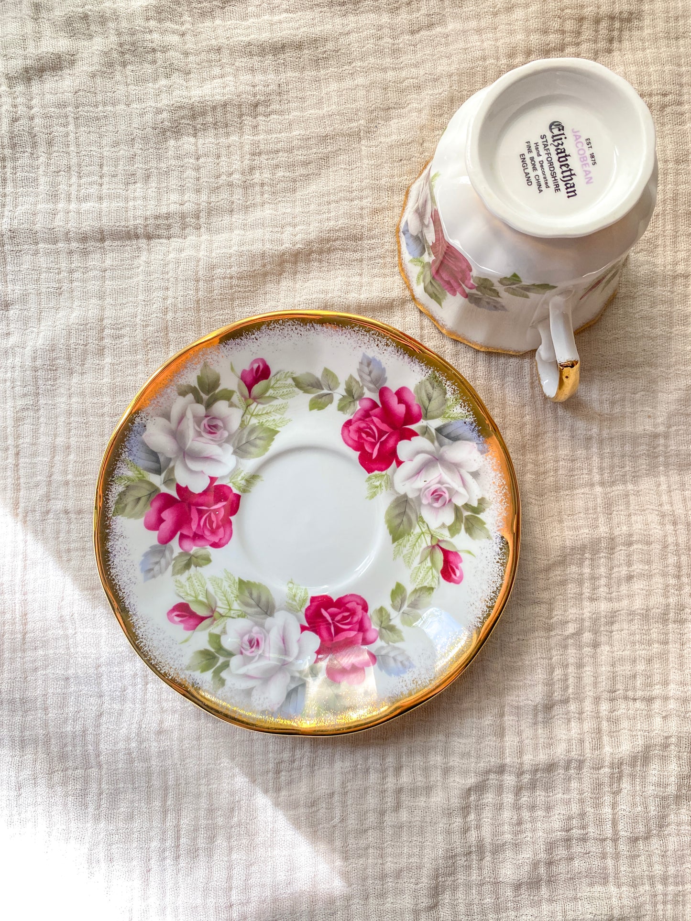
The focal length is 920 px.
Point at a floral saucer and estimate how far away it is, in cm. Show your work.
Pixel: (308, 521)
Endpoints: (105, 455), (507, 591)
Size in the image = sqrt((507 - 105)^2 + (591 - 455)^2) = 424 px
Real size: about 14.4 cm
Depth = focal length * real size / size in the image = 920 * 14.4 / 424 = 31.2 cm
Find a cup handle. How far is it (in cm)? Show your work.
Pixel: (557, 351)
Endpoints: (558, 294), (558, 402)
Size in the image = 402 - 294 = 108 px
Real size: about 3.4 cm
Depth = focal length * real size / size in the image = 920 * 3.4 / 108 = 29.0 cm
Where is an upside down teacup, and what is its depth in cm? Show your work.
Pixel: (531, 213)
Endpoints: (481, 348), (589, 61)
Size in the image = sqrt((589 - 481)^2 + (348 - 61)^2) = 307 px
Real size: about 8.8 cm
Depth = focal length * real size / size in the image = 920 * 8.8 / 307 = 26.4 cm
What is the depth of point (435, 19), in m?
0.335
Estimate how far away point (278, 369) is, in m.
0.317
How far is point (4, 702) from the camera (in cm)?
32.8
